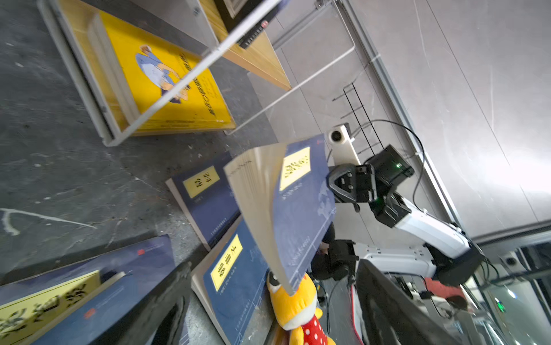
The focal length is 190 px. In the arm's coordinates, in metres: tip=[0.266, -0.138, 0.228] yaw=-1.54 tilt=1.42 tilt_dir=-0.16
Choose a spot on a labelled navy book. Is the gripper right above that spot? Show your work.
Labelled navy book: pixel (276, 175)
Where the gripper would land: (87, 340)
Gap right in the image ≈ 0.018 m
Gap up in the image ≈ 0.087 m
Image right, in the arm's axes = (cos(yaw), sin(yaw)) = (cos(-1.54), sin(-1.54)) = (0.031, -1.000)
Image up, in the arm's axes = (-sin(yaw), cos(yaw)) = (1.000, 0.031)
Move = gap right × image right + gap up × image up = 0.018 × (0.031, -1.000) + 0.087 × (1.000, 0.031) = (0.088, -0.015) m
New position = tip + move = (0.266, -0.138) + (0.088, -0.015) = (0.354, -0.153) m
Distance to move = √(0.088² + (-0.015)²) = 0.089 m
Lined up (within 0.02 m)? 0.089 ≥ 0.02, so no
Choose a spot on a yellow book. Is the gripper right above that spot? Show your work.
Yellow book: pixel (144, 65)
Where the gripper would land: (87, 340)
Gap right in the image ≈ -0.131 m (as if seen from straight overhead; perspective puts the point's pixel right of the landing spot)
Gap up in the image ≈ 0.269 m
Image right, in the arm's axes = (cos(yaw), sin(yaw)) = (cos(-1.54), sin(-1.54)) = (0.031, -1.000)
Image up, in the arm's axes = (-sin(yaw), cos(yaw)) = (1.000, 0.031)
Move = gap right × image right + gap up × image up = -0.131 × (0.031, -1.000) + 0.269 × (1.000, 0.031) = (0.265, 0.139) m
New position = tip + move = (0.266, -0.138) + (0.265, 0.139) = (0.531, 0.001) m
Distance to move = √(0.265² + 0.139²) = 0.299 m
Lined up (within 0.02 m)? 0.299 ≥ 0.02, so no
